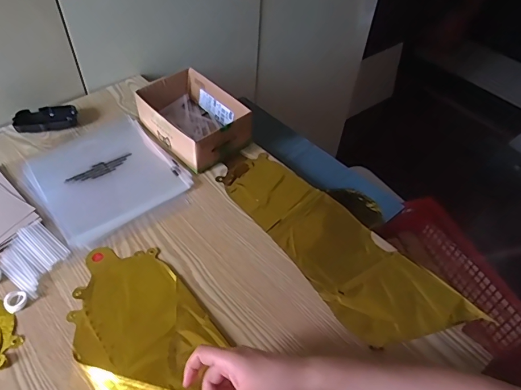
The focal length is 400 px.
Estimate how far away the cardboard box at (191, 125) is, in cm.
69.5
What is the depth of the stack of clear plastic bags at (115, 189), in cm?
67.2
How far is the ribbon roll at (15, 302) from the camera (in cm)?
51.4
